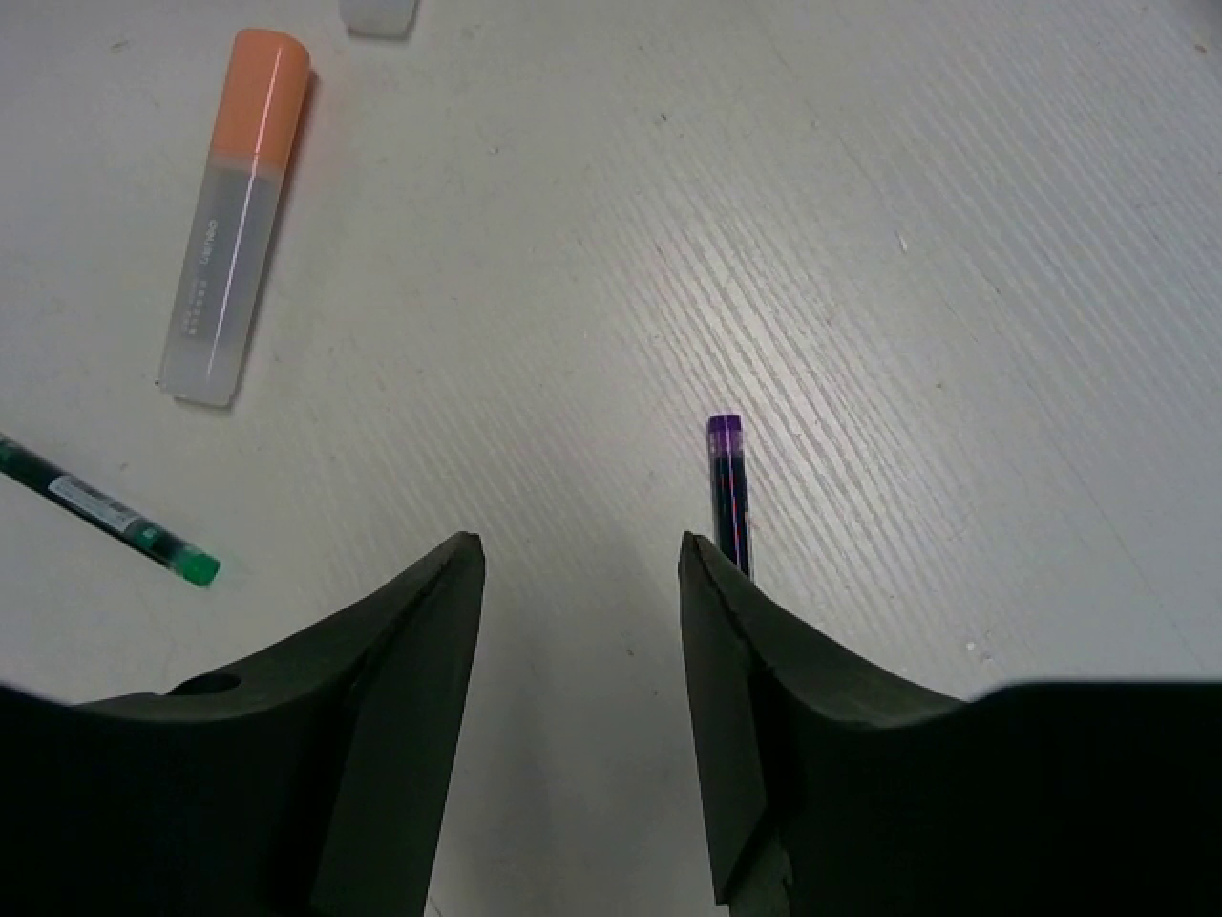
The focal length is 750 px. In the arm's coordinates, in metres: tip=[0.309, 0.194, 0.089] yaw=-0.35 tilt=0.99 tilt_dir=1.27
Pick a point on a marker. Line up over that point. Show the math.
Marker: at (23, 467)
Where the gripper would land: (613, 551)
Offset right in the image ≈ -0.191 m
Offset up in the image ≈ 0.026 m
Image right, in the arm's axes = (cos(yaw), sin(yaw)) = (cos(-0.35), sin(-0.35)) = (0.939, -0.343)
Image up, in the arm's axes = (-sin(yaw), cos(yaw)) = (0.343, 0.939)
Move = offset right * image right + offset up * image up = -0.191 * (0.939, -0.343) + 0.026 * (0.343, 0.939) = (-0.170, 0.090) m
New position = tip + move = (0.309, 0.194) + (-0.170, 0.090) = (0.139, 0.284) m
Distance to move = sqrt((-0.170)^2 + 0.090^2) = 0.192 m
Lined up before moving (within 0.02 m)? 0.192 >= 0.02, so no
